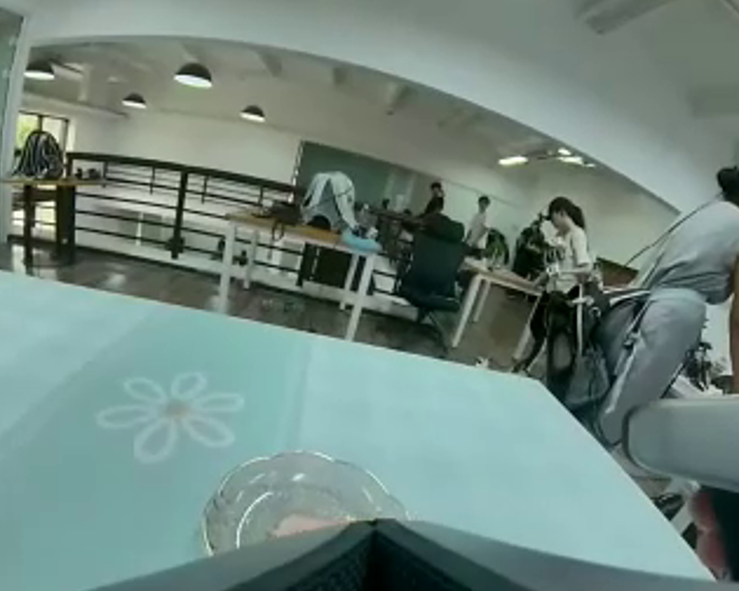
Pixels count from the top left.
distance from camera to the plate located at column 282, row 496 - 10.3in
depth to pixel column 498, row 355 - 123.0in
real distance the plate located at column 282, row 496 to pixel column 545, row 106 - 148.5in
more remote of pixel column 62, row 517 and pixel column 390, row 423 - pixel column 390, row 423
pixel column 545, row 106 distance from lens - 118.3in
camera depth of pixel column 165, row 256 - 123.2in
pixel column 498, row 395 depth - 23.4in
